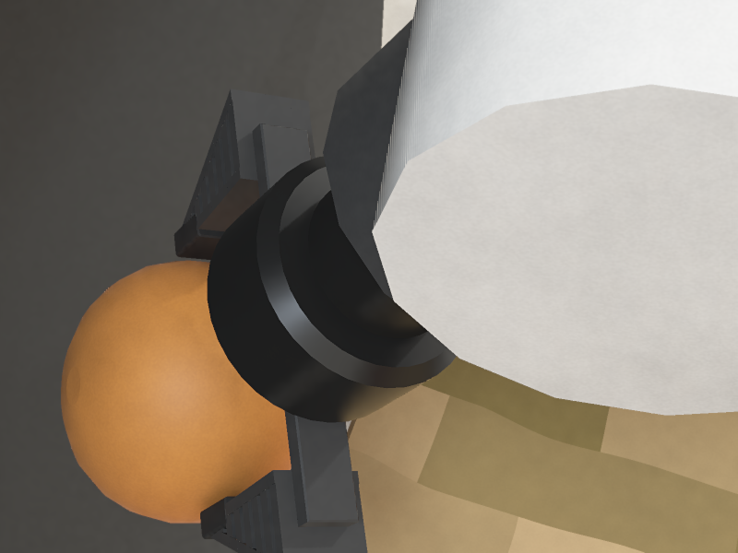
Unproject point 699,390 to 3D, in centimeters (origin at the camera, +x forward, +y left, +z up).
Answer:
(28.8, -6.4, -2.2)

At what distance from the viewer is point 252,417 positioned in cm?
41.9

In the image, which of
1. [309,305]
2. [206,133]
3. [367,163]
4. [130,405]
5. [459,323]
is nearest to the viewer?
[459,323]

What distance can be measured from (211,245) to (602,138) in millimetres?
238

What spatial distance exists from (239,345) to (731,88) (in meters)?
0.184

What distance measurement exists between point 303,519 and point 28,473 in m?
0.278

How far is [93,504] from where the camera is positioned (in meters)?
0.732

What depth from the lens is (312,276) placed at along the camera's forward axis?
0.362 meters

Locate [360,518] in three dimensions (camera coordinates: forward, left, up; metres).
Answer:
(0.393, 0.002, -0.064)

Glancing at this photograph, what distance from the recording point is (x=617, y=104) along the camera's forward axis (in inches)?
8.73

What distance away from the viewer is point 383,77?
30.8 centimetres

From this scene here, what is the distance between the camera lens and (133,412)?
41.5cm

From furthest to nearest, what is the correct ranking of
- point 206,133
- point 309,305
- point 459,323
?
point 206,133, point 309,305, point 459,323

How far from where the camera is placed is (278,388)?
374mm

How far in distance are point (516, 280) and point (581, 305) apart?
0.013 metres

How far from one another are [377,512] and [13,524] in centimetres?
17.1

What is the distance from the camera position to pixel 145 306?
424mm

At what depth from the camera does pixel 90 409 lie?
0.424 m

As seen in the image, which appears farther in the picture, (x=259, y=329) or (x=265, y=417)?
(x=265, y=417)

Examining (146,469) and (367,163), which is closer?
(367,163)

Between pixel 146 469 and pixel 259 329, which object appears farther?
pixel 146 469

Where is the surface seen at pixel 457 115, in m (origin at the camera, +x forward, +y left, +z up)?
(0.236, -0.014, 0.025)

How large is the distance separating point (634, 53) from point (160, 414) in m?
0.226
